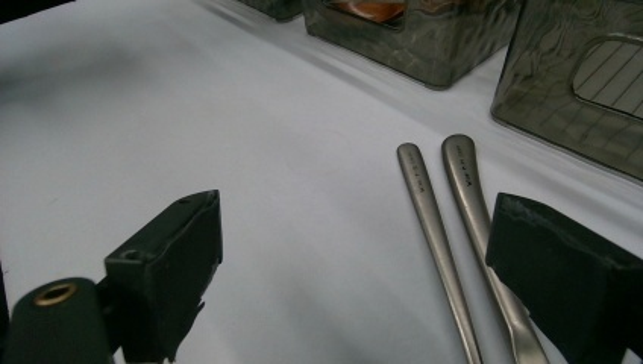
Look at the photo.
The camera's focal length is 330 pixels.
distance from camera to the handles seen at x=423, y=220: 0.157 m
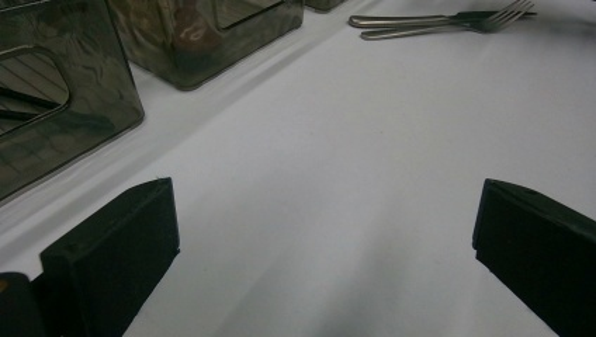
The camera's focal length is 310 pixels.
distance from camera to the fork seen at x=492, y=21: 0.321 m
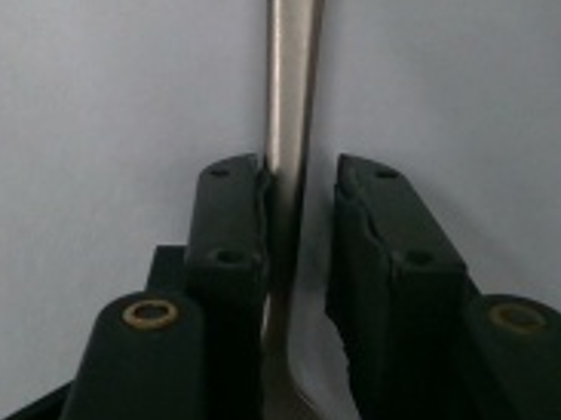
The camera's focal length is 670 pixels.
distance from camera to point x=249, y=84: 0.105 m
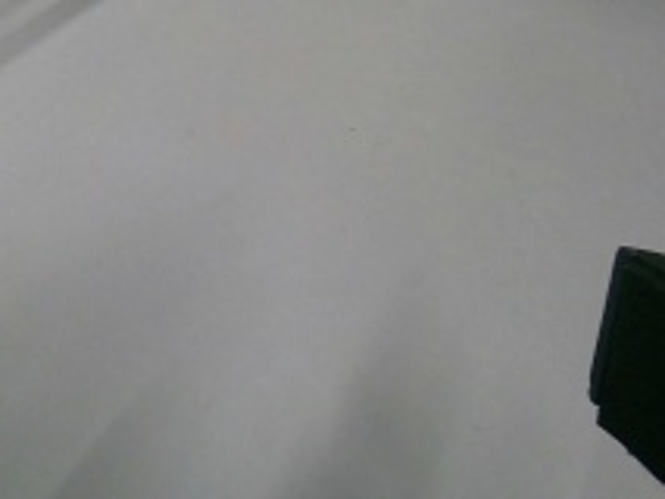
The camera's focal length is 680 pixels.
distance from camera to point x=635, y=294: 0.086 m
